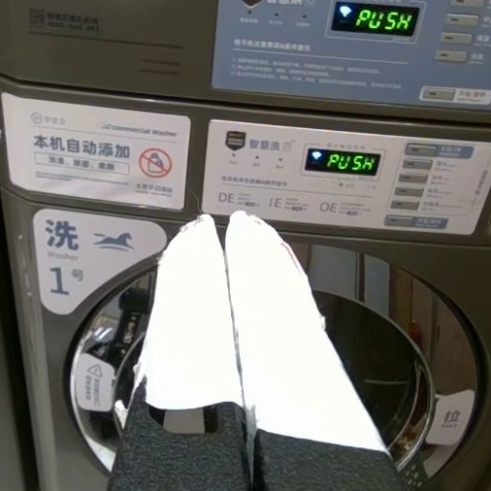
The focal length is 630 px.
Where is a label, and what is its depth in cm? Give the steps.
Position in the image: (96, 153)
Opposite edges: (6, 141), (186, 164)
Apparent span = √((186 − 6)² + (164 − 141)²) = 181 px
True span ≈ 18.9 cm
Distance from the camera = focal length × true span ÷ apparent span = 630 × 18.9 ÷ 181 = 65.8 cm
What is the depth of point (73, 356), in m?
0.824
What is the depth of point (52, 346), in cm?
81.8
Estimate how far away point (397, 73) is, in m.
0.558
